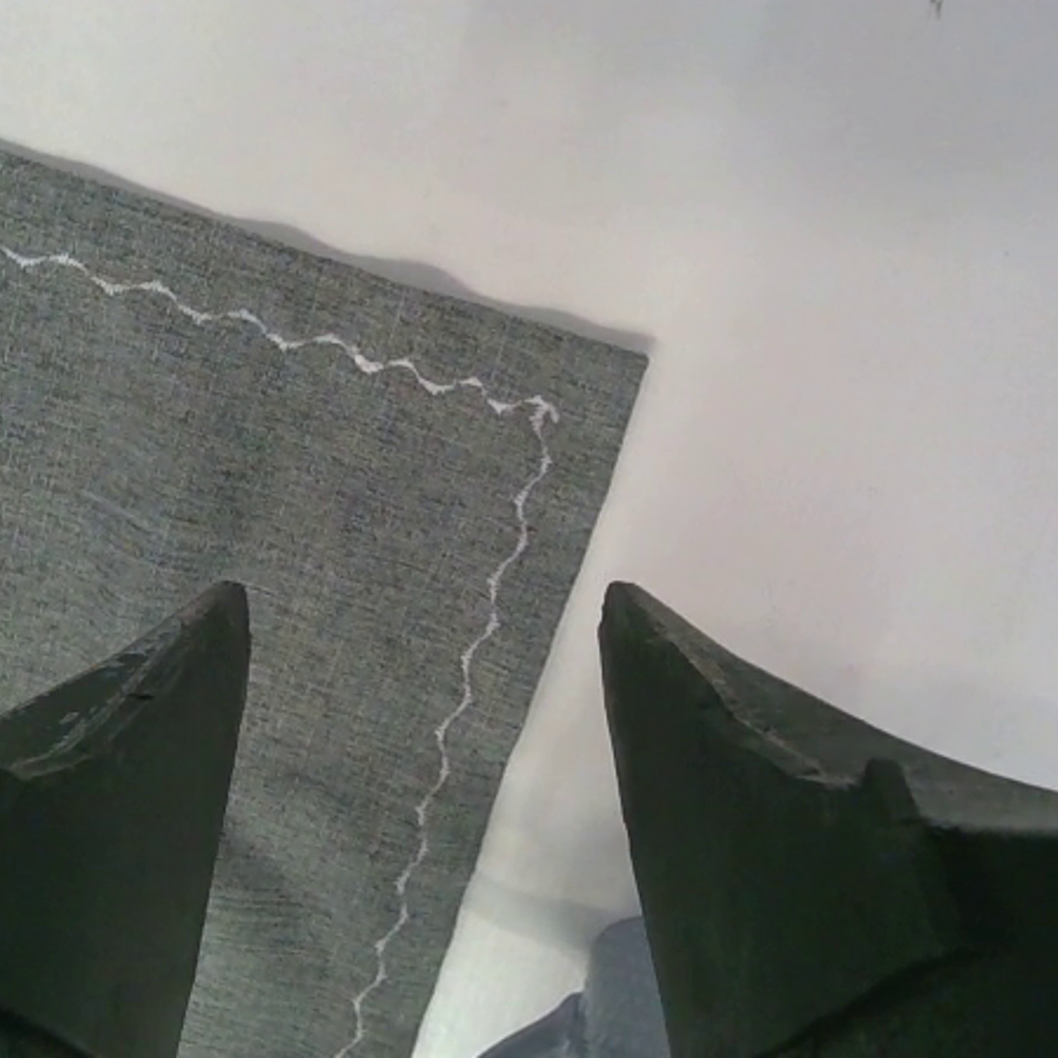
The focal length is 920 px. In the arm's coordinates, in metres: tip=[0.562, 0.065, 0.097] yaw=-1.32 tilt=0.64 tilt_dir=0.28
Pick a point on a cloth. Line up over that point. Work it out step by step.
Cloth: pixel (5, 400)
Going straight down, the gripper lands at: (430, 477)
Gap right in the picture ≈ -0.106 m
Gap up in the picture ≈ 0.019 m
Picture right, in the arm's axes = (cos(yaw), sin(yaw)) = (cos(-1.32), sin(-1.32)) = (0.248, -0.969)
Picture up, in the arm's axes = (-sin(yaw), cos(yaw)) = (0.969, 0.248)
Move = gap right × picture right + gap up × picture up = -0.106 × (0.248, -0.969) + 0.019 × (0.969, 0.248) = (-0.008, 0.107) m
New position = tip + move = (0.562, 0.065) + (-0.008, 0.107) = (0.554, 0.172) m
Length of the move = √((-0.008)² + 0.107²) = 0.107 m
Lined up before moving (within 0.02 m)? 0.107 ≥ 0.02, so no
